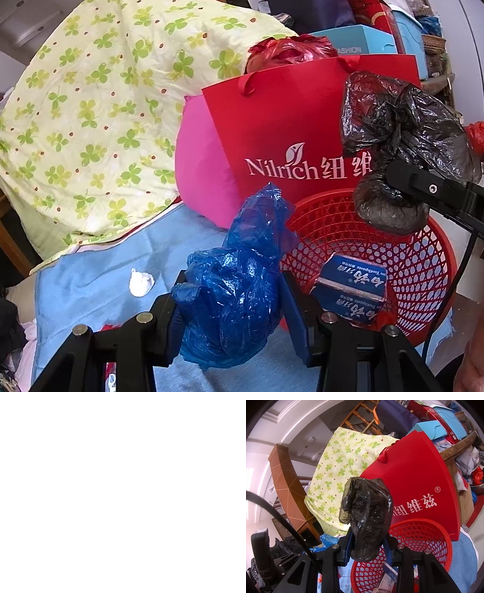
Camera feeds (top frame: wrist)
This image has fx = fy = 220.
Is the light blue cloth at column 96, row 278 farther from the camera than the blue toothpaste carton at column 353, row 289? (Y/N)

Y

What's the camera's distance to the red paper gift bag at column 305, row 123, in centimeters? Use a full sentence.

The camera sees the red paper gift bag at column 305, row 123 at a depth of 26.9 cm.

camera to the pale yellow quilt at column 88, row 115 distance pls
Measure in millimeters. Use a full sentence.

Along the camera's viewing axis, the pale yellow quilt at column 88, row 115 is 774 mm out.

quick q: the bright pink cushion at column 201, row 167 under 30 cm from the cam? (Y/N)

N

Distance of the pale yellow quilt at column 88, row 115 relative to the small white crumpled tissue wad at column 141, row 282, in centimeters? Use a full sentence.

Between the small white crumpled tissue wad at column 141, row 282 and the pale yellow quilt at column 88, row 115, the distance is 81.9 cm.

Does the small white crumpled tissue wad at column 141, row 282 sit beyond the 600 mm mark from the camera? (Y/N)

N

